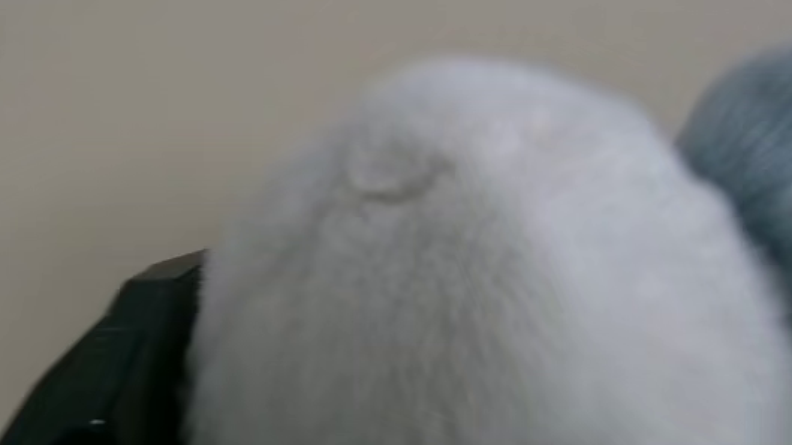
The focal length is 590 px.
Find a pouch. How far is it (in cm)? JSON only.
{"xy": [479, 313], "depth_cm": 5.8}
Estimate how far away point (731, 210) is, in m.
0.077
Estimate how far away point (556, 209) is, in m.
0.061
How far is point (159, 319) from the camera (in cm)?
6.7
